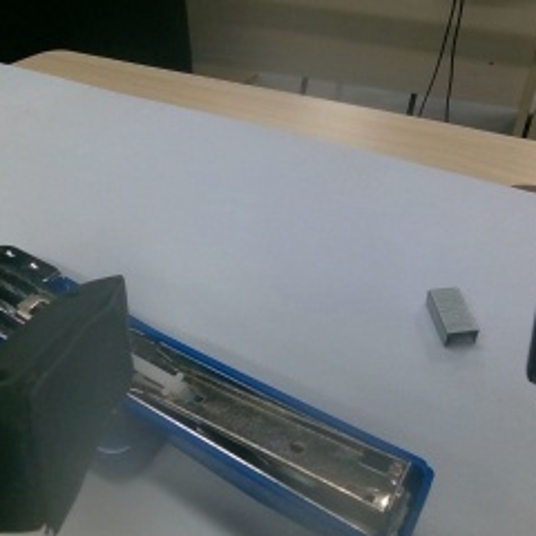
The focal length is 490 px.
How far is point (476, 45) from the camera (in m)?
1.226
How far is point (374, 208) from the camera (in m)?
0.255
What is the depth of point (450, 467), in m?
0.152
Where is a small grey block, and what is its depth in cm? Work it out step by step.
Pixel: (454, 320)
Edges: (436, 324), (468, 308)
Span in pixels = √((468 - 436)² + (324 - 308)²) = 36 px
True span ≈ 1.4 cm
Depth = focal length × true span / span in pixels = 490 × 1.4 / 36 = 19.1 cm
